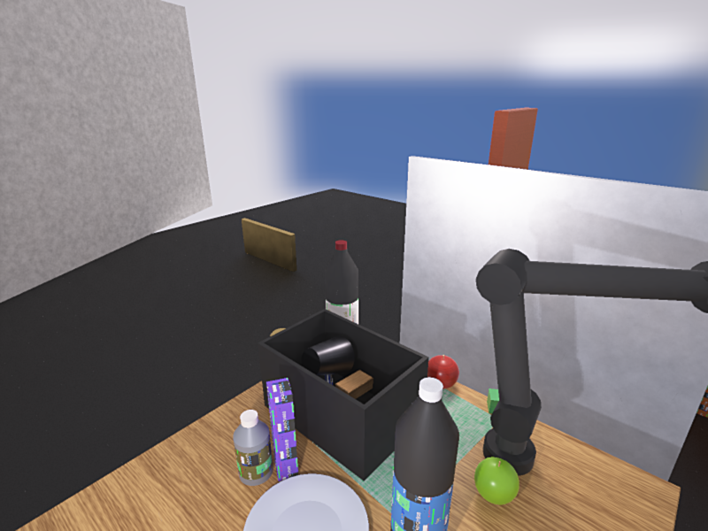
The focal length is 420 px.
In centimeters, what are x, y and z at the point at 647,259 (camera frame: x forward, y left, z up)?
(95.6, -67.3, 1.3)

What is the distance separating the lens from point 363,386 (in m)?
0.903

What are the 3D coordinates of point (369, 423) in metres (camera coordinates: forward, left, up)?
(0.730, -0.027, -0.277)

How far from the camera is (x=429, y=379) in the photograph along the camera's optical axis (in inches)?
22.07

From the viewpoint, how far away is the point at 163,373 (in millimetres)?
2546

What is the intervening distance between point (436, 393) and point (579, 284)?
13.10 inches

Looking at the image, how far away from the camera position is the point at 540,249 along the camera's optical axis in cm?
111.0

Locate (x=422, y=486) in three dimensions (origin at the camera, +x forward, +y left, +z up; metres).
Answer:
(0.564, -0.093, -0.299)

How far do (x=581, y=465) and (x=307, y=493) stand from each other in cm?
52.5

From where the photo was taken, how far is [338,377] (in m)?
1.044

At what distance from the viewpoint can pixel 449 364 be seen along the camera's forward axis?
98.2 centimetres

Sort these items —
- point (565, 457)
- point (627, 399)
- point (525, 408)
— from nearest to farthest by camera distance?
point (525, 408) → point (565, 457) → point (627, 399)

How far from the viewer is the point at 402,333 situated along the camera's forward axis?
153.7 centimetres

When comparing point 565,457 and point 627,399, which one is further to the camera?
point 627,399

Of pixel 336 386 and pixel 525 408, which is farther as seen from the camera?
pixel 336 386

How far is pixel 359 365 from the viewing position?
0.986 metres

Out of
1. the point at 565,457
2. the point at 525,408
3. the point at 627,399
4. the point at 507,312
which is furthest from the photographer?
the point at 627,399

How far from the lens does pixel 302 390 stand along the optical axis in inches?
32.46

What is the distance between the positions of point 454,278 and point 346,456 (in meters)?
0.700

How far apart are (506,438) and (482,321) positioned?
562mm

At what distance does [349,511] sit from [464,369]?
0.792m

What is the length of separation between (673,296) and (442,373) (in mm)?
471
